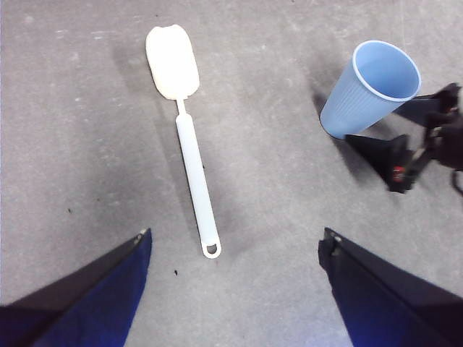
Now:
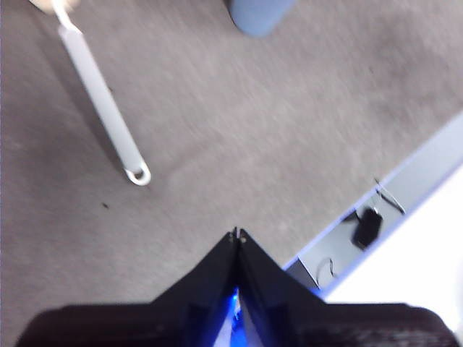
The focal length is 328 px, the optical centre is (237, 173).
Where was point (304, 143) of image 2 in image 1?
[377, 248]
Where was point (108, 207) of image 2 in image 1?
[177, 274]
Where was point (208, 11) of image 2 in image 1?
[299, 111]
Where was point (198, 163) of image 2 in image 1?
[267, 247]
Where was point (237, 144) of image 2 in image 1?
[307, 236]
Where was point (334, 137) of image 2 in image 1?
[410, 248]
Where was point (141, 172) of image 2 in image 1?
[214, 246]
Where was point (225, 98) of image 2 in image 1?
[302, 190]
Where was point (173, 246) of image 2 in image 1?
[229, 327]
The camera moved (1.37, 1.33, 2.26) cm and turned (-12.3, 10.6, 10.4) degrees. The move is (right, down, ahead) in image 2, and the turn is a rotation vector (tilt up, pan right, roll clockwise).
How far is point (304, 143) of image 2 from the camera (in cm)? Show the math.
Same point in image 1: (377, 248)
Lens distortion: small
Without the rotation = (377, 248) rotated by (12.3, -10.6, -10.4) degrees = (312, 155)
Parallax in y = 155 - 143 = 12 px
Pixels from centre = 155 - 173 = -18 px
Depth = (focal length * move down - pixels from centre * move ahead) / parallax = (328 * 1.33 - (-18) * 2.26) / 12 = (436.24 - (-40.68)) / 12 = 476.92 / 12 = 39.7 cm
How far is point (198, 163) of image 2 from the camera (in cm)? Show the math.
Same point in image 1: (267, 247)
Lens distortion: small
Without the rotation = (267, 247) rotated by (12.3, -10.6, -10.4) degrees = (212, 174)
Parallax in x = 212 - 198 = 14 px
Pixels from centre = 212 - 237 = -25 px
Depth = (focal length * move right - pixels from centre * move ahead) / parallax = (328 * 1.37 - (-25) * 2.26) / 14 = (449.36 - (-56.5)) / 14 = 505.86 / 14 = 36.1 cm
